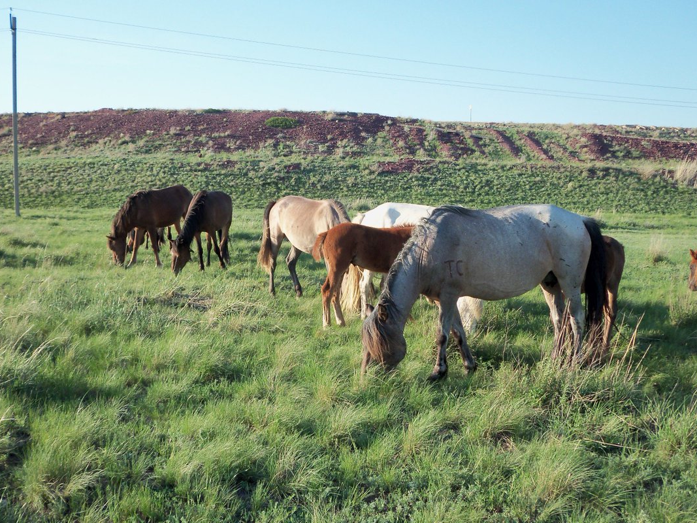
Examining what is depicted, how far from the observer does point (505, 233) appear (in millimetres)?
5437

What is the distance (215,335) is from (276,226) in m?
4.39

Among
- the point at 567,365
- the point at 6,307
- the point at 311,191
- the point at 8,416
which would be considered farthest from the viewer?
the point at 311,191

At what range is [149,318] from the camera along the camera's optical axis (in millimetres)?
6500

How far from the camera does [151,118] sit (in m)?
47.6

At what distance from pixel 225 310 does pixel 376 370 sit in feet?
9.56

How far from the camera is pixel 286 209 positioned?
9.87m

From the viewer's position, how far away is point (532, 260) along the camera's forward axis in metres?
5.46

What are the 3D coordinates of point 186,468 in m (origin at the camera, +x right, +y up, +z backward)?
(-1.09, -1.39, -3.35)

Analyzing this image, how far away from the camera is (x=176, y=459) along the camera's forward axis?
3.45 m

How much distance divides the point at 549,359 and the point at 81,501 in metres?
4.20

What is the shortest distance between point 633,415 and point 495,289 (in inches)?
69.3

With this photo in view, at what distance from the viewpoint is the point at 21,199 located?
24.8 m

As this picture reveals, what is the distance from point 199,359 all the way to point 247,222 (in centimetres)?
1311

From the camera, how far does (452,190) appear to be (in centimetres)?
2782

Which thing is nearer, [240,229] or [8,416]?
[8,416]

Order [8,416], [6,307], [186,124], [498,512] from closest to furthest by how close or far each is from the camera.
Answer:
[498,512] → [8,416] → [6,307] → [186,124]

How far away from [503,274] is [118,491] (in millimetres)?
4078

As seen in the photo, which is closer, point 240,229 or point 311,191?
point 240,229

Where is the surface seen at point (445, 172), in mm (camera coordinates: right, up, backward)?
(6340, 5808, -32422)

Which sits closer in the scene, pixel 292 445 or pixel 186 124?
pixel 292 445

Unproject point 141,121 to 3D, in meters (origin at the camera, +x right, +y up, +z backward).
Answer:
(-19.17, 12.98, -46.33)

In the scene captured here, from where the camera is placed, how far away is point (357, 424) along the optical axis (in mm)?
4105
